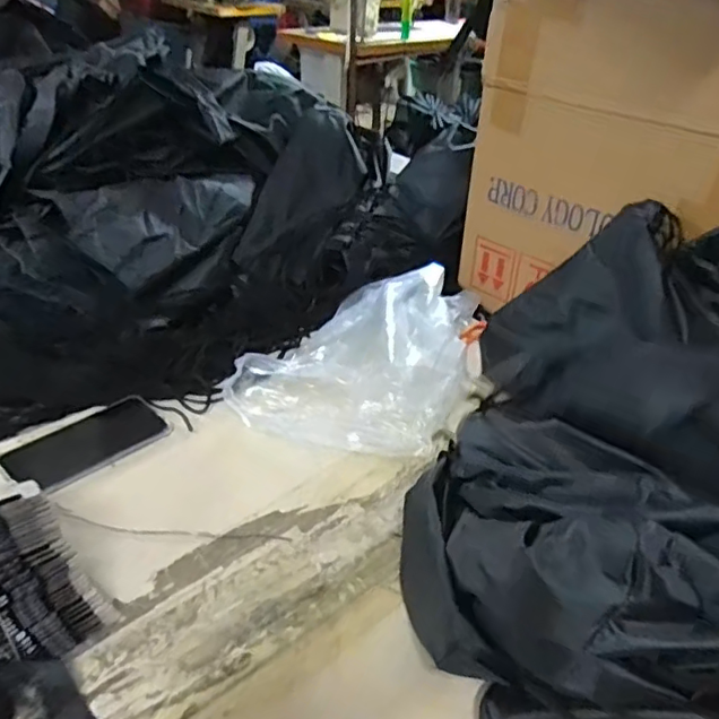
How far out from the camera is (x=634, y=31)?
0.644m

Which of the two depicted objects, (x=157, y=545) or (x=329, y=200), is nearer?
(x=157, y=545)

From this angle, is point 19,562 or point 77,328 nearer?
point 19,562

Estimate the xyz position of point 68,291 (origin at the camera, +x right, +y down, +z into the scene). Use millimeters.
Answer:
(-342, -80, 765)

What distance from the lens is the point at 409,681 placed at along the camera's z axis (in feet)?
1.549

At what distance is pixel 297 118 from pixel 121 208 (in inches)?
16.04

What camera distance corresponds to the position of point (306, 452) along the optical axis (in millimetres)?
656

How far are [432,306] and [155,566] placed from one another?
0.404 metres

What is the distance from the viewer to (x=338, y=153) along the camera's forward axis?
1.074m

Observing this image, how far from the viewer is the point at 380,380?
713mm

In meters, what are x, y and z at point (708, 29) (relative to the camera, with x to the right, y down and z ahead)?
(0.325, -0.307, 0.602)

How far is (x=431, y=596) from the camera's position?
0.467 m

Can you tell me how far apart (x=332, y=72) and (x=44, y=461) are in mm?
2232

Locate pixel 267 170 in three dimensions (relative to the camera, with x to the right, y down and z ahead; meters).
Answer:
(-0.148, -0.304, 1.044)

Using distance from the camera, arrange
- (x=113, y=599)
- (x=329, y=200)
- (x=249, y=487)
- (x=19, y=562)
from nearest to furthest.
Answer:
(x=19, y=562), (x=113, y=599), (x=249, y=487), (x=329, y=200)

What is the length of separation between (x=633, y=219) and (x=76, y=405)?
63.4cm

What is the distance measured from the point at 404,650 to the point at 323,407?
1.005 ft

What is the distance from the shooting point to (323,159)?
1.064m

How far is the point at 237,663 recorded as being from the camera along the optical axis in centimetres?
47.6

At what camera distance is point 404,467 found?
2.129 feet

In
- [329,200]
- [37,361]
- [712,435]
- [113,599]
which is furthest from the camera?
[329,200]

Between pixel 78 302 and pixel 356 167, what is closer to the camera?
pixel 78 302

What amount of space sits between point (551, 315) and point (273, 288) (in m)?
0.366
